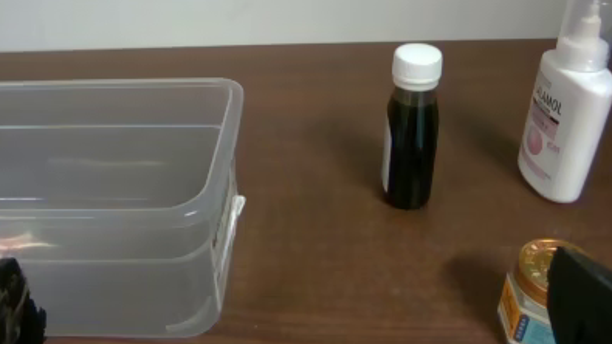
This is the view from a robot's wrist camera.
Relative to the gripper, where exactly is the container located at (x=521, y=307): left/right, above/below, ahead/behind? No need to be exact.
124 mm right / 122 mm down / 110 mm forward
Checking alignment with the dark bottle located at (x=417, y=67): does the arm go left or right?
Right
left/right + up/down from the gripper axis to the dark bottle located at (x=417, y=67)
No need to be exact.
91 mm right / 37 mm down
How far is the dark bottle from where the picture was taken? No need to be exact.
308 mm
